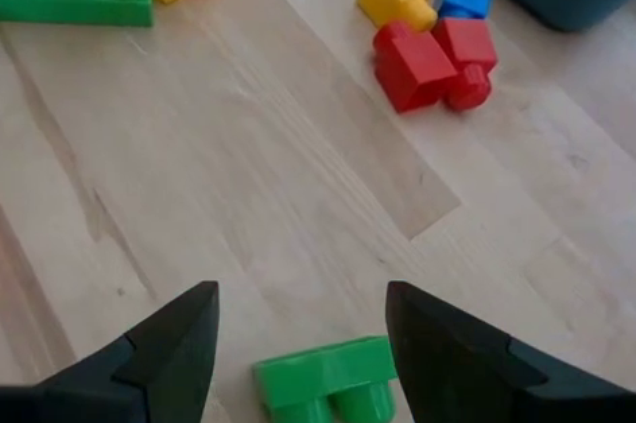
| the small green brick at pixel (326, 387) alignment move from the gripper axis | 1.8 cm to the right / 7.9 cm down |
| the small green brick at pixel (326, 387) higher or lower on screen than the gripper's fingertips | lower |
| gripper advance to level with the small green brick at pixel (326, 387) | 5.8 cm |
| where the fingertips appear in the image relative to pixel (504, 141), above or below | below |
